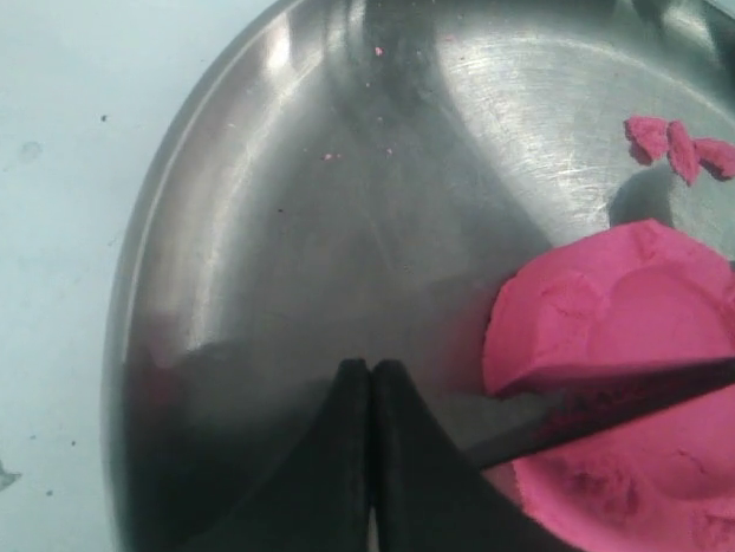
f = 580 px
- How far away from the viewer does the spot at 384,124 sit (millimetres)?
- 156 millimetres
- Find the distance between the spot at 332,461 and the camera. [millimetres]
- 80 millimetres
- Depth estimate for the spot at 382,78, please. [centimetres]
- 16 centimetres
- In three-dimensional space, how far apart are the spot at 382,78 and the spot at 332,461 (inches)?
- 4 inches
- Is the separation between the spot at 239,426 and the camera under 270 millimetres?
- yes
